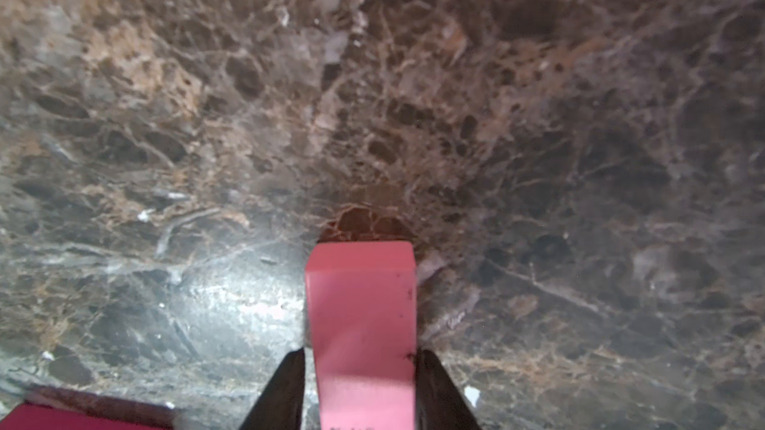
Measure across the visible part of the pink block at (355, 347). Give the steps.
Real size ≈ 2.8 cm
Endpoints: (312, 347), (416, 347)
Size in pixels = 416 - 312 = 104 px
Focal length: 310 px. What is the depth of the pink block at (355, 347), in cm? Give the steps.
Distance from the camera = focal length · real size / size in pixels = 310 · 2.8 / 104 = 8.3 cm
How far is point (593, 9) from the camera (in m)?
0.071
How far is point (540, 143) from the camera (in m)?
0.080
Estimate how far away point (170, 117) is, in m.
0.084
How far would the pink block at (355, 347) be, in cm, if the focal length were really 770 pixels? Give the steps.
Distance from the camera = focal length · real size / size in pixels = 770 · 2.8 / 104 = 20.7 cm
